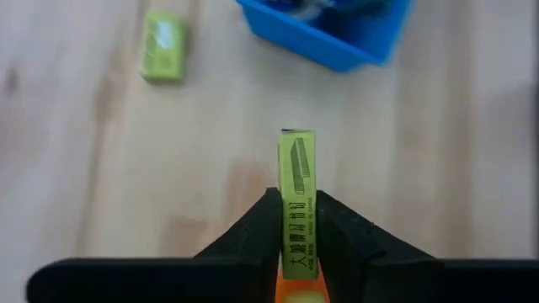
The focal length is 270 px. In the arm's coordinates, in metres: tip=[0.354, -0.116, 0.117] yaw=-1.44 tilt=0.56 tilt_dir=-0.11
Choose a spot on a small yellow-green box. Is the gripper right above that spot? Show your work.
Small yellow-green box: pixel (296, 168)
Going straight down, the gripper lands at: (297, 201)
Offset right in the picture ≈ -0.005 m
Offset up in the picture ≈ 0.011 m
Picture right, in the arm's axes = (cos(yaw), sin(yaw)) = (cos(-1.44), sin(-1.44)) = (0.130, -0.991)
Picture up, in the arm's axes = (-sin(yaw), cos(yaw)) = (0.991, 0.130)
Move = offset right × picture right + offset up × picture up = -0.005 × (0.130, -0.991) + 0.011 × (0.991, 0.130) = (0.010, 0.006) m
New position = tip + move = (0.354, -0.116) + (0.010, 0.006) = (0.364, -0.110) m
Length of the move = √(0.010² + 0.006²) = 0.012 m
Lined up (within 0.02 m)? 0.012 < 0.02, so yes
